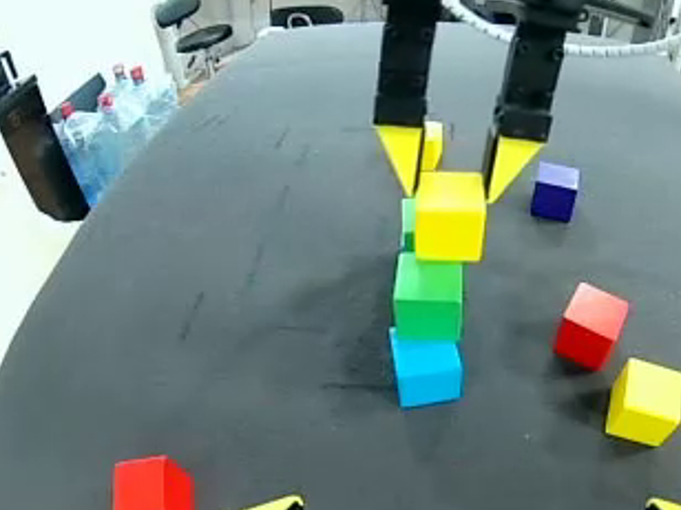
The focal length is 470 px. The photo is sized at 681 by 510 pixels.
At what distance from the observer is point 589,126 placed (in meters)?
0.410

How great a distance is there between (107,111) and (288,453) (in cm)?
186.3

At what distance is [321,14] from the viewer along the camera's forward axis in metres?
1.621

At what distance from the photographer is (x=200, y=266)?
1.087 ft

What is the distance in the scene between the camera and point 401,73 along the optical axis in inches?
7.01

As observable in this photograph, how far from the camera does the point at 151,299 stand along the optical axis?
1.034 feet

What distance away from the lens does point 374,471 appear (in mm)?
202

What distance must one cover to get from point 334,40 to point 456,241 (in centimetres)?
58.2

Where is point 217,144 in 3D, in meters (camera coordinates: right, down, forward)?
(-0.131, -0.116, 0.466)

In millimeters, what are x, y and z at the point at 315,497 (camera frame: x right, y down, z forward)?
(-17, 111, 198)

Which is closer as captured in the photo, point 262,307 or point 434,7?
point 434,7

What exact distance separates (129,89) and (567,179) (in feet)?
6.533

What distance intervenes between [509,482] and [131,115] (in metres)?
1.931

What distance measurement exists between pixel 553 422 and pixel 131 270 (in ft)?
1.035

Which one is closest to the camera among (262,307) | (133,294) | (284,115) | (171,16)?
(262,307)

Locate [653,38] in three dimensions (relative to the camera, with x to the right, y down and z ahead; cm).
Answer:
(168.7, -139.4, 208.7)

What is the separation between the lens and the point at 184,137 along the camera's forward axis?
49.8cm

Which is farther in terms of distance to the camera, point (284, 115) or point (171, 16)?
point (171, 16)

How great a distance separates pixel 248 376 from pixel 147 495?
0.092 meters

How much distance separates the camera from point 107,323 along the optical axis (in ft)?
1.008

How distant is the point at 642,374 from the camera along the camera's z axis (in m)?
0.181

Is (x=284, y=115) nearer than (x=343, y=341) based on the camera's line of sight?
No

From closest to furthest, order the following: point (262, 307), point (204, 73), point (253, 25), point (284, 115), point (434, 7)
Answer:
1. point (434, 7)
2. point (262, 307)
3. point (284, 115)
4. point (204, 73)
5. point (253, 25)
